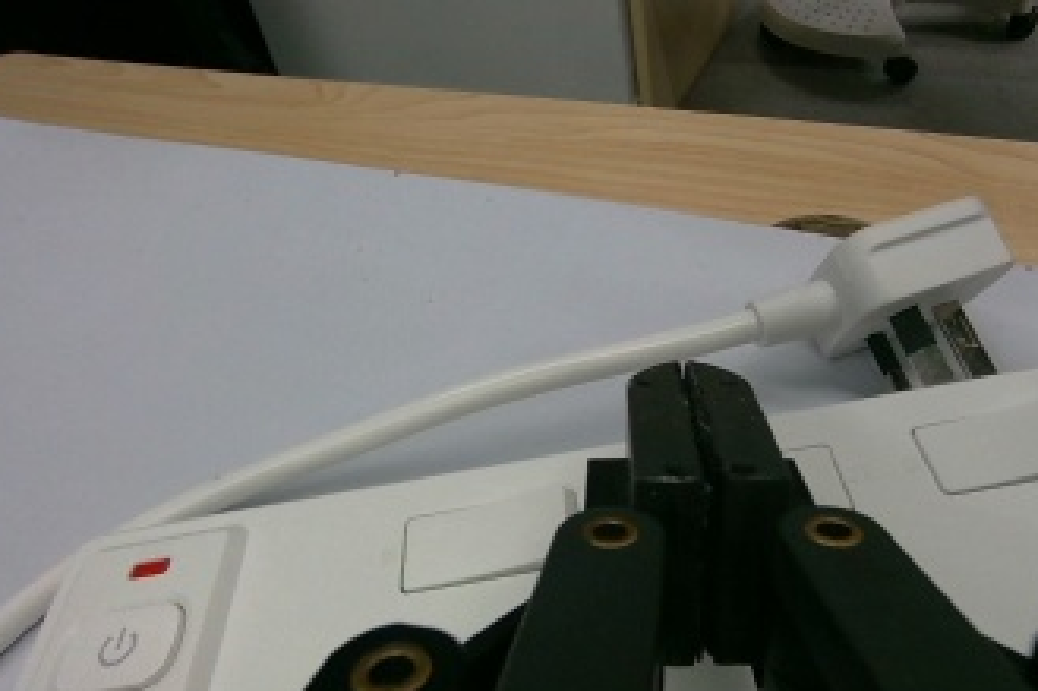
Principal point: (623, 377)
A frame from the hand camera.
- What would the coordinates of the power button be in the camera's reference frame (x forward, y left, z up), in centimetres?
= 10.5, 7.7, -4.2
